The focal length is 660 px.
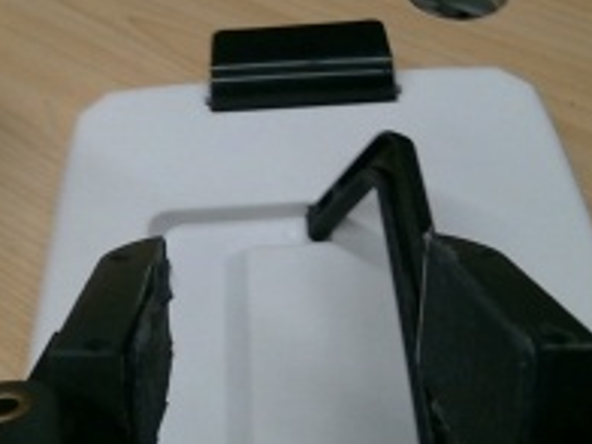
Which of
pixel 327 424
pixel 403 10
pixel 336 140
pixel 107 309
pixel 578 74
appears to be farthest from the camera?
pixel 403 10

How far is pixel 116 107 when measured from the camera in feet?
0.79

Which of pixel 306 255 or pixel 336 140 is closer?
pixel 306 255

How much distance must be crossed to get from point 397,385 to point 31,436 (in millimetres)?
136

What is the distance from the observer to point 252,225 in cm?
21.8

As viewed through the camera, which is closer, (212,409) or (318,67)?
(212,409)

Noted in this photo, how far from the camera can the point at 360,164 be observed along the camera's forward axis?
0.19 m

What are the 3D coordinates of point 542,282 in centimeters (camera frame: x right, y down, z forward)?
(7.2, 1.8, 20.0)

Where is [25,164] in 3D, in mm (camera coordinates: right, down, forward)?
(-111, -23, 260)

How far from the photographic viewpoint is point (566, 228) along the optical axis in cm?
21.1

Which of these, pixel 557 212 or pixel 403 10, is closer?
pixel 557 212

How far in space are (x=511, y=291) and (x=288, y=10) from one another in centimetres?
25.7

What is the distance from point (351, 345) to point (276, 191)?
5.8cm

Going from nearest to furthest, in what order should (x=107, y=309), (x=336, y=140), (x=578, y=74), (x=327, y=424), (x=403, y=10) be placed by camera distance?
(x=107, y=309) → (x=327, y=424) → (x=336, y=140) → (x=578, y=74) → (x=403, y=10)

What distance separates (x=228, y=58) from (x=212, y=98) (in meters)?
0.02

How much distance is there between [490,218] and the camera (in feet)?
0.69

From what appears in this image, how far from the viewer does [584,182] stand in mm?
257

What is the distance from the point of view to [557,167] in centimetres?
22.5

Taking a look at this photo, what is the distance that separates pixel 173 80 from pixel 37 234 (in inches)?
3.64

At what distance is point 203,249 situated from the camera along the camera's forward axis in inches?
8.40

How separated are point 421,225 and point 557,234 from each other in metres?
0.07

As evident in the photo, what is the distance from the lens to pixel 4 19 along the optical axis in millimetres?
313

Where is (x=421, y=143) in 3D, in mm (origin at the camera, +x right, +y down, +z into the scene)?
(42, -27, 229)
